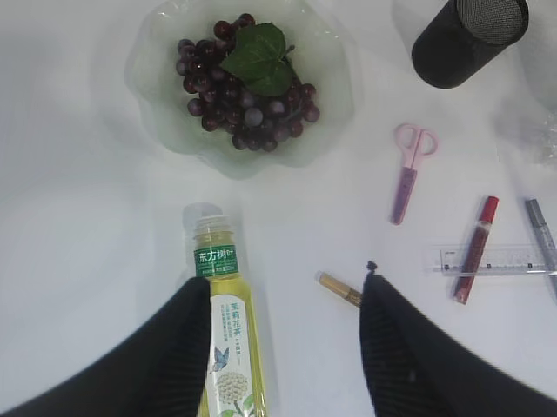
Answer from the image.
When pixel columns are numbered from the left, which object has the smaller column index, the yellow-liquid plastic bottle at (232, 394) or the pink scissors at (414, 149)?
(A) the yellow-liquid plastic bottle
(B) the pink scissors
Answer: A
Reading the objects left to right like words in a sentence, does the gold glue pen at (325, 280) come after or before the pink scissors at (414, 149)?
(A) before
(B) after
Answer: A
If a loop walks image rows from top to bottom, which of the gold glue pen at (325, 280) or the pink scissors at (414, 149) does it hit last?
(A) the pink scissors
(B) the gold glue pen
Answer: B
Should the gripper head left in the camera's view if it wants to get sideways closer to the gold glue pen at (325, 280)?
(A) yes
(B) no
Answer: B
